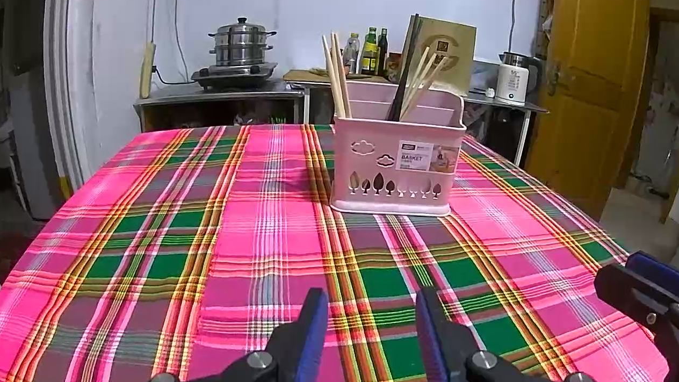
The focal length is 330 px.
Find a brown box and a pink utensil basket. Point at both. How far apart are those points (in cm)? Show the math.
Brown box: pixel (450, 39), depth ≈ 116.9 cm
Pink utensil basket: pixel (390, 165), depth ≈ 36.3 cm
Gap in the image plane ≈ 70.4 cm
Depth gap = 116.9 - 36.3 = 80.6 cm
Distance = sqrt(gap in the image plane^2 + depth gap^2) = sqrt(70.4^2 + 80.6^2) = 107.0 cm
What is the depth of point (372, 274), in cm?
28.7
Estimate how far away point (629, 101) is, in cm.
149.2
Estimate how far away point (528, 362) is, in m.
0.208
